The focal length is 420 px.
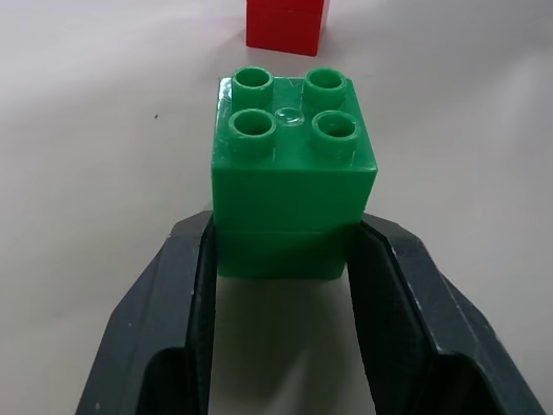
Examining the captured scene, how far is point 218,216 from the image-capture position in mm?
91

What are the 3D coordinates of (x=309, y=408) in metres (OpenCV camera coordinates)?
(0.007, 0.043, 0.089)

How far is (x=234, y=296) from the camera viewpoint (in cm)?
9.8

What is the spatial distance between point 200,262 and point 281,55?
0.455 feet

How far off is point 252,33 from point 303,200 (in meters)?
0.13

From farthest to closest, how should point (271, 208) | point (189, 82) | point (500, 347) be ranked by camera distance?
point (189, 82) > point (271, 208) > point (500, 347)

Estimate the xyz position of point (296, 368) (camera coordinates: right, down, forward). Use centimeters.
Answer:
(0.4, 3.6, 9.3)

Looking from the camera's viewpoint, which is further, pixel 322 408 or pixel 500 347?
pixel 322 408

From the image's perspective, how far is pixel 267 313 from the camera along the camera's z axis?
96 mm

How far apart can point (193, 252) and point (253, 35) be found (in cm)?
14.0

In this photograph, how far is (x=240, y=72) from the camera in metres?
0.10

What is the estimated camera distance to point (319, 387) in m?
0.09

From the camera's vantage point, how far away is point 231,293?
0.10m

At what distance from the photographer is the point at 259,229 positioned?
0.308 ft

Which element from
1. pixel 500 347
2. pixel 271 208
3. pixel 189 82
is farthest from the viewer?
pixel 189 82

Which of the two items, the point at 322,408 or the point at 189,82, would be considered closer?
the point at 322,408

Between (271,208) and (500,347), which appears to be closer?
(500,347)

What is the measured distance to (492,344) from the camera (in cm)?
6.4

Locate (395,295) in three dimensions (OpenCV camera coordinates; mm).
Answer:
(20, 15, 71)

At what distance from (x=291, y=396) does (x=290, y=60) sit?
0.473ft

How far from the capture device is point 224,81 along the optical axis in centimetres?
10.4

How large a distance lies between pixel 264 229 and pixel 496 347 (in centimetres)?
4.9
